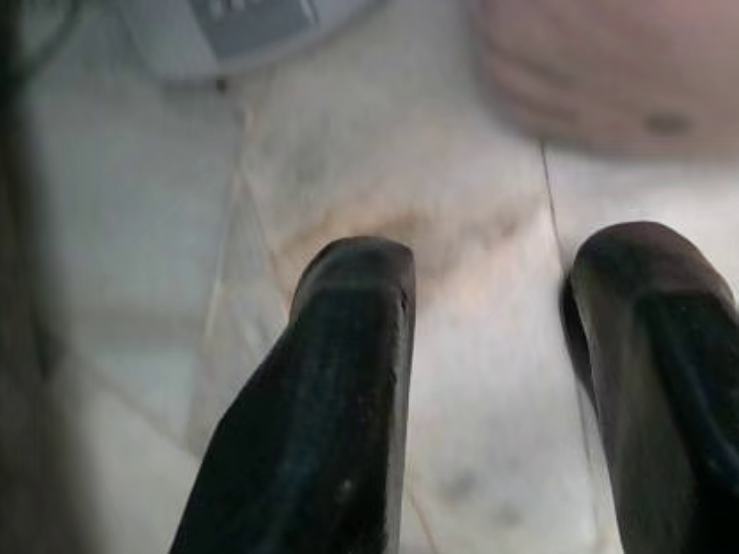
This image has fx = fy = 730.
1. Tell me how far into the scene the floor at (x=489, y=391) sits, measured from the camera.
The depth is 64.0 centimeters.
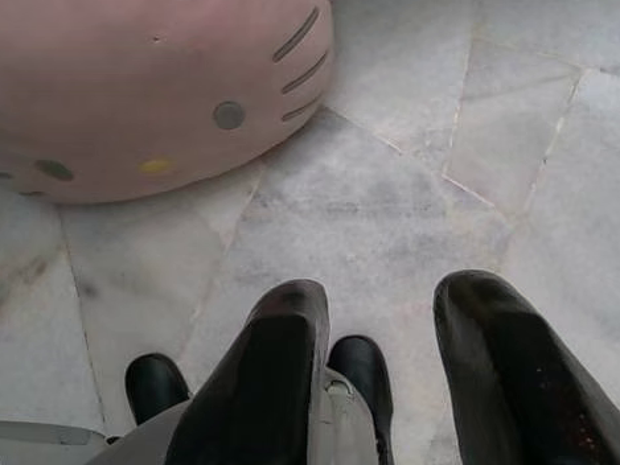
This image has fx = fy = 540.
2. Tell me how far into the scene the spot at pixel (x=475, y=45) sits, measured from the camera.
The depth is 66.7 centimeters.
